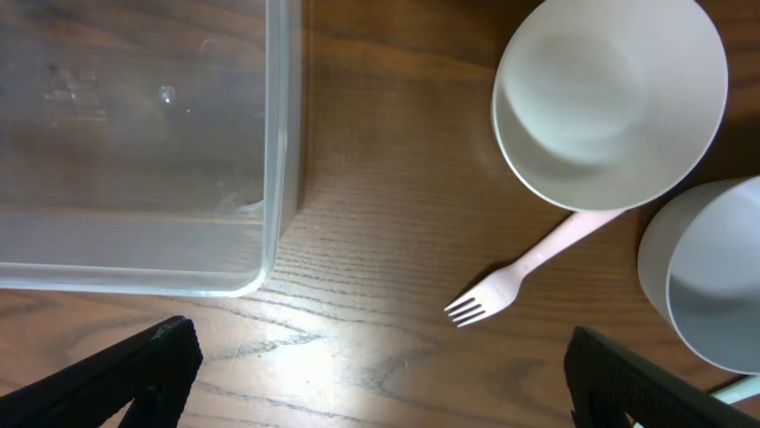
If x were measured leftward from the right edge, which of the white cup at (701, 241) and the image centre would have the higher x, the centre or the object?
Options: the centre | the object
the centre
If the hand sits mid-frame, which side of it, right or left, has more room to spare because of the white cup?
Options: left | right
left
